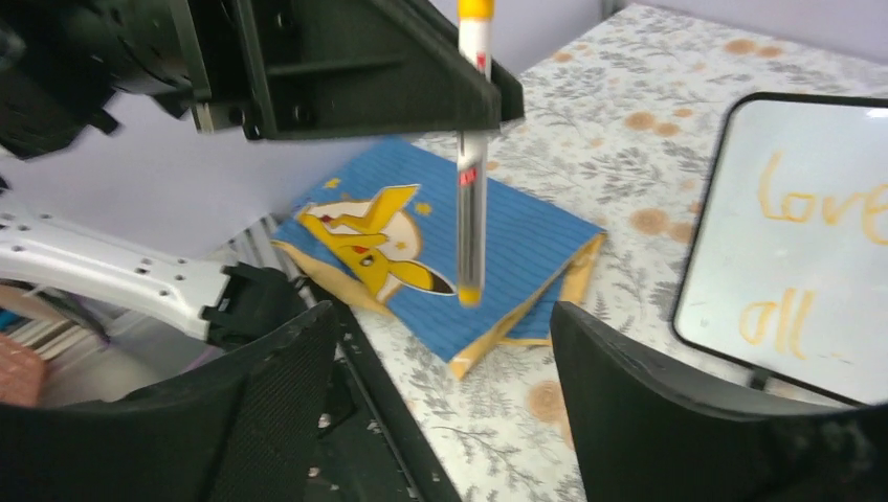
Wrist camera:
For the next grasp on the marker, shift left or shift right? Right.
Are the gripper and the yellow cap seen at (470, 293) aligned to within 0.5 inches? No.
Along the gripper's pointing direction, how far is the fingertip plane from the yellow cap seen at (470, 293)? 0.9 inches.
